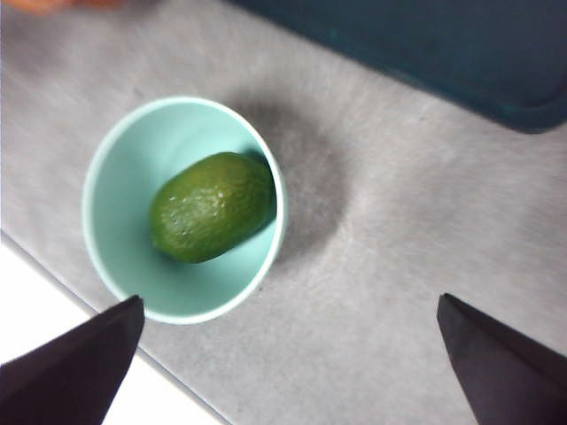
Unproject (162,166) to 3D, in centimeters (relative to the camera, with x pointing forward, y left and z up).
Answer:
(25.6, 8.2, 2.9)

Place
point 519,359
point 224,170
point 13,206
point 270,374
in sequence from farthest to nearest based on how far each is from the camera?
1. point 13,206
2. point 270,374
3. point 224,170
4. point 519,359

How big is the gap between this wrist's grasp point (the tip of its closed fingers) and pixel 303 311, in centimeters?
13.0

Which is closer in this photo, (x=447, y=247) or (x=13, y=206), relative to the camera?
(x=447, y=247)

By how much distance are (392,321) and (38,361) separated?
0.19 metres

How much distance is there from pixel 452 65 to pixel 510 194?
0.257ft

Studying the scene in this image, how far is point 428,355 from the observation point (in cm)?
22.7

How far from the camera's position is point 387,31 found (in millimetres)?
236

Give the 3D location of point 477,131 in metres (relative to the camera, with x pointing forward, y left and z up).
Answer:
(0.223, -0.104, 0.044)

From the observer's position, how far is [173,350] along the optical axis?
0.28 m

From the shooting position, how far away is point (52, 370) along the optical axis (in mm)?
82

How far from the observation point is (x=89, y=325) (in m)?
0.10

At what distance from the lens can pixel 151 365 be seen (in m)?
0.28

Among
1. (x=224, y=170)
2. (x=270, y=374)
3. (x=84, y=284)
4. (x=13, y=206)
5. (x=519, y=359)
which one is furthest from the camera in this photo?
(x=13, y=206)

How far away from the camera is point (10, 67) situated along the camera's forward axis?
1.071ft

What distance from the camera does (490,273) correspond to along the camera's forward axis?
219 millimetres

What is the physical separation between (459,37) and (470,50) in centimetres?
1.0

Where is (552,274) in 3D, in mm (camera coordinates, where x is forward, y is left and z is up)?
(210, -137, -33)

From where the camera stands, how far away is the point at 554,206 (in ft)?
0.69

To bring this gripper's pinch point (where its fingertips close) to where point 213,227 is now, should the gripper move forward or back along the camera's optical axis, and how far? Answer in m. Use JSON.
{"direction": "forward", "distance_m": 0.093}

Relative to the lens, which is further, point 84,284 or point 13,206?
point 13,206

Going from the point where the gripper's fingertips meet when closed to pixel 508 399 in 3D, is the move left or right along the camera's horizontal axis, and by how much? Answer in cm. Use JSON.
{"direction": "right", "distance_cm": 4.7}

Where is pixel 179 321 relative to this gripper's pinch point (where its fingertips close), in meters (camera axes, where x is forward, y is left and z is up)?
(0.086, 0.059, -0.028)

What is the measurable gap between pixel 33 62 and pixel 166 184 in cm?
19.3

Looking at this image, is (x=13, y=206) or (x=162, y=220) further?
(x=13, y=206)

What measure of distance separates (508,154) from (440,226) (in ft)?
0.17

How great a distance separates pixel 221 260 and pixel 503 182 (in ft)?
0.56
